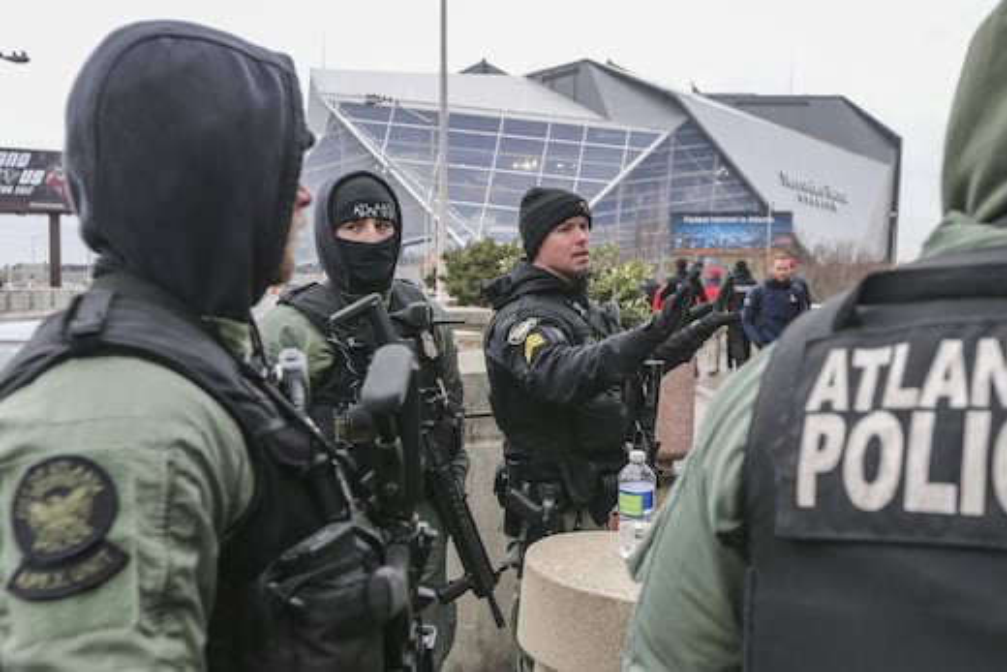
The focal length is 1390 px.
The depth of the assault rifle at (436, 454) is 2.52 m.
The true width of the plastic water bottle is 0.06 m.
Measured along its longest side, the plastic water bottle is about 0.19 m.
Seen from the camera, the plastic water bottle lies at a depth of 2.43 m.
